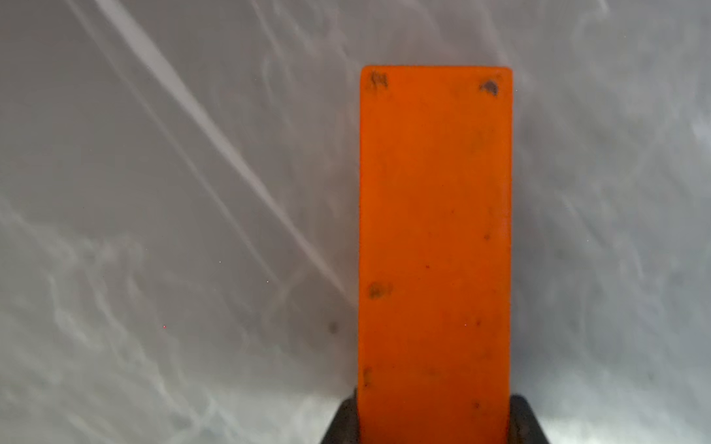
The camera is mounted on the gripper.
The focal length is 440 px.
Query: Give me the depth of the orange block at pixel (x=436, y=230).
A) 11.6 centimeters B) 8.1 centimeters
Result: B
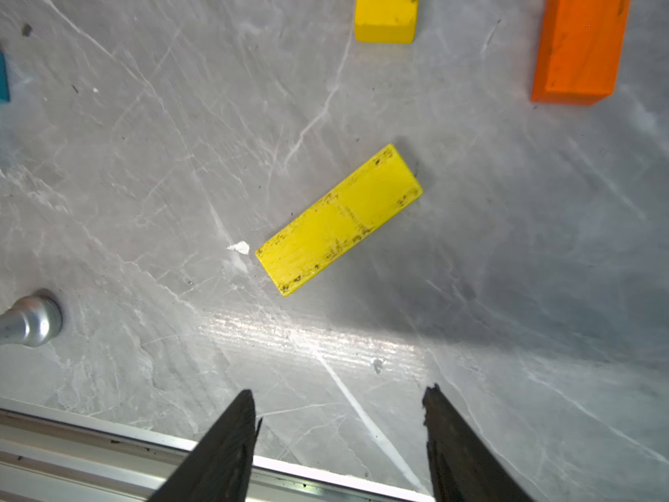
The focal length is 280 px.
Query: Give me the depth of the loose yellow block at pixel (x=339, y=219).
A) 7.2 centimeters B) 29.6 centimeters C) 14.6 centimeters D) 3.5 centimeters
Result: C
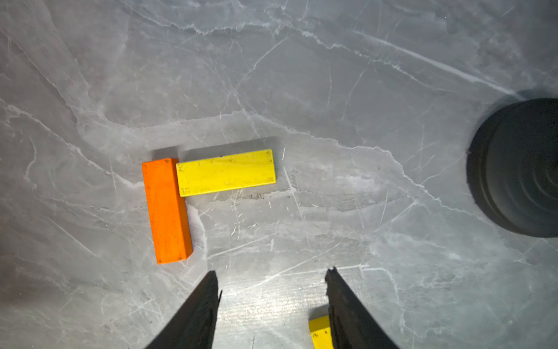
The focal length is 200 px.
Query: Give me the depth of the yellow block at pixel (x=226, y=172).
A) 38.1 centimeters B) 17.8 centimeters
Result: B
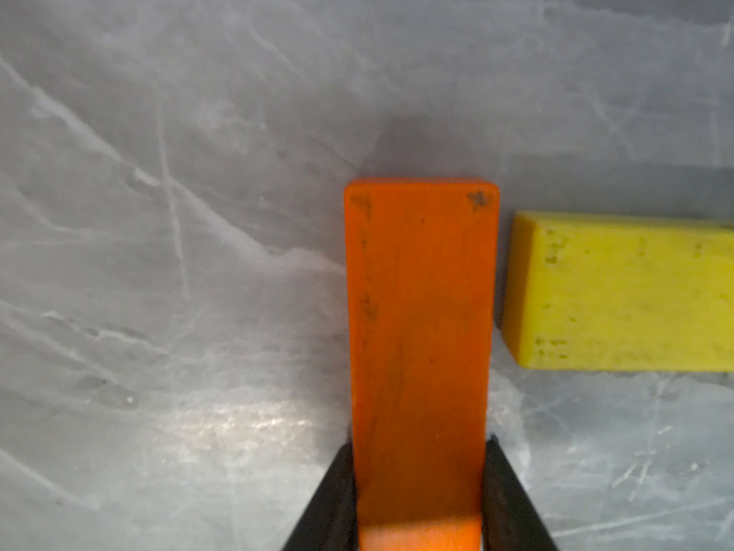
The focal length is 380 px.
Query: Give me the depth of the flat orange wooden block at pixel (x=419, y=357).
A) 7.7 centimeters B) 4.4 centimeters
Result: A
